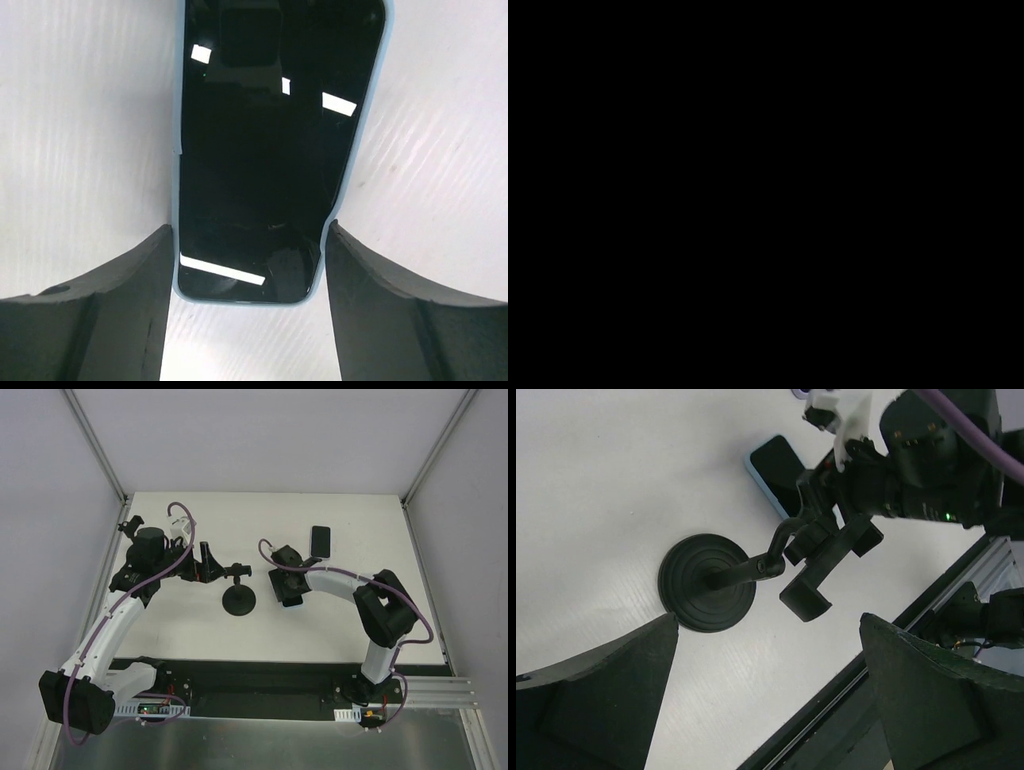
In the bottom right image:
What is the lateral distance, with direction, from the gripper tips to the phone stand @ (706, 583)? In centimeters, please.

Best guess: 7.1 cm to the left.

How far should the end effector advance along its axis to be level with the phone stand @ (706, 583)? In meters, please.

That'd be 0.138 m.

